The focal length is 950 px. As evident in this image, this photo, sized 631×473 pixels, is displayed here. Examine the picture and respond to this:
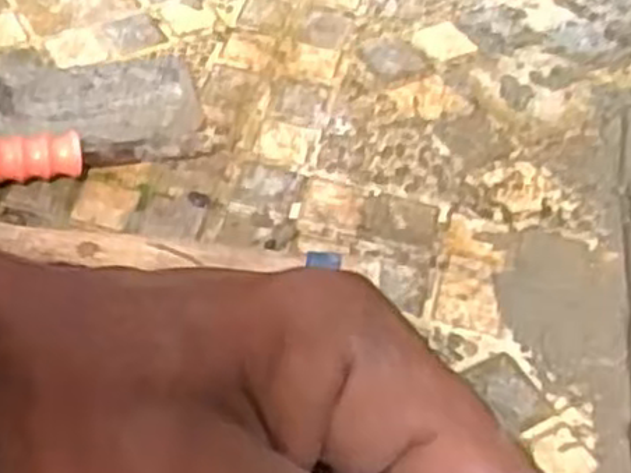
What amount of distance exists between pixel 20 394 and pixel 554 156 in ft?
2.00

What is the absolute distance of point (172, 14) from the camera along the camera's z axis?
31.96 inches

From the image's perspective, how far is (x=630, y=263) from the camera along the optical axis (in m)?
0.67

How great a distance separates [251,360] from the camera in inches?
7.32

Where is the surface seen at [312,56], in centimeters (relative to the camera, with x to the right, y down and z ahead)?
(-0.3, -15.2, 79.7)

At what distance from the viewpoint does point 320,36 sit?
0.81 meters

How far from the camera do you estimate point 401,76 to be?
2.597ft

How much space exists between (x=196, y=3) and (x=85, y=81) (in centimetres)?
14.6

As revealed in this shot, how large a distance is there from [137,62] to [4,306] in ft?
1.92

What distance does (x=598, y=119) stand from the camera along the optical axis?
77.6cm

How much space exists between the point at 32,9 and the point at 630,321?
0.53 meters

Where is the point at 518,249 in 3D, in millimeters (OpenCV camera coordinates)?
(138, 6, 689)

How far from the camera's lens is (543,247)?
0.69 metres

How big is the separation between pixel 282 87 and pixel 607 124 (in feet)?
0.83

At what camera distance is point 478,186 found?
716 mm

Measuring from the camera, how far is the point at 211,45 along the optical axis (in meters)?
0.79

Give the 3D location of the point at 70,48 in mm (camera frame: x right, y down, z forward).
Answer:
(-204, -157, 763)

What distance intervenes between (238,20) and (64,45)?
15.4cm
